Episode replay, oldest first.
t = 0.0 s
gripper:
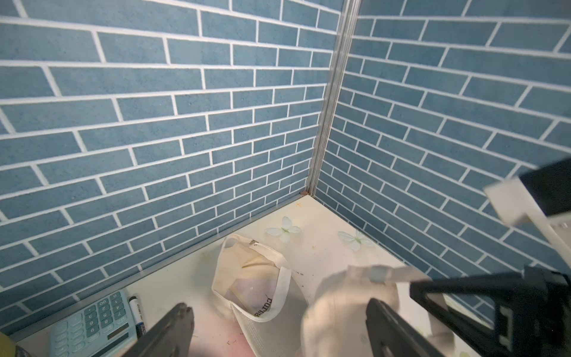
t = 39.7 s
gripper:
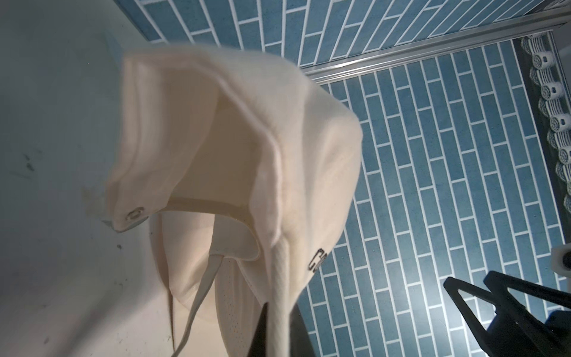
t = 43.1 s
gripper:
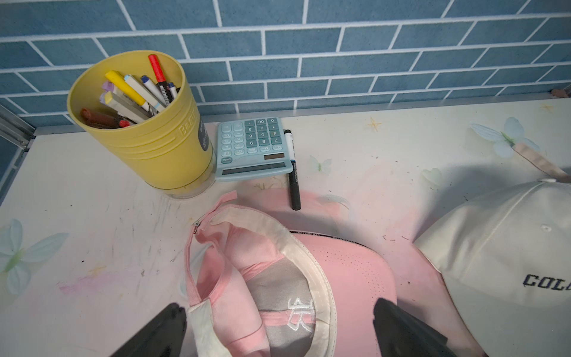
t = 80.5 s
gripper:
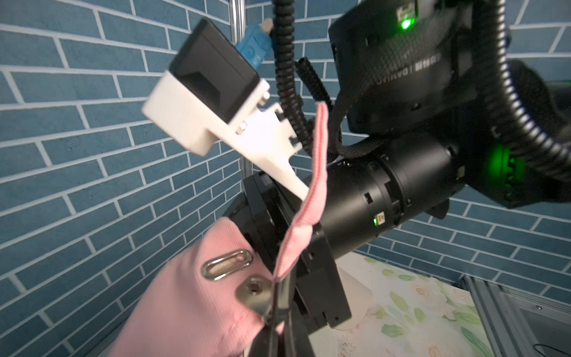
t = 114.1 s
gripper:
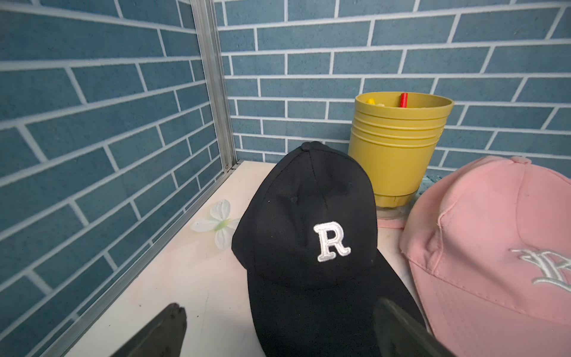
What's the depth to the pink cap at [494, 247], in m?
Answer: 0.194 m
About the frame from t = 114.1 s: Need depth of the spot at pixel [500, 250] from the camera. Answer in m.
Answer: 0.193 m
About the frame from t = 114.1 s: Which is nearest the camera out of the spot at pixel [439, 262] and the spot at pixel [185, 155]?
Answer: the spot at pixel [439, 262]
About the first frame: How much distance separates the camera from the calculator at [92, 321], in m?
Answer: 0.386 m
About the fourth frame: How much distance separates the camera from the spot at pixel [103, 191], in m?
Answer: 0.374 m
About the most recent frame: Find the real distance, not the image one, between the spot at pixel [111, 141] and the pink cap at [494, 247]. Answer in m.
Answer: 0.474 m
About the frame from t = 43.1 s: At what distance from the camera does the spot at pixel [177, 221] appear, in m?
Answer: 0.306 m
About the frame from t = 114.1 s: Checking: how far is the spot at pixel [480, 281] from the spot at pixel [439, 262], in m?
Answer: 0.032 m
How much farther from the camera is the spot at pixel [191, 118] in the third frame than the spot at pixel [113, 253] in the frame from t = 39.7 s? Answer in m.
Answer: 0.085 m
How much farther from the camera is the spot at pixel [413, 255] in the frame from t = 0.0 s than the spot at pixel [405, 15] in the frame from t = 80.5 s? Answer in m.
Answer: 0.555 m
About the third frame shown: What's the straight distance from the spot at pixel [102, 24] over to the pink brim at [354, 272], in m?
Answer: 0.448 m
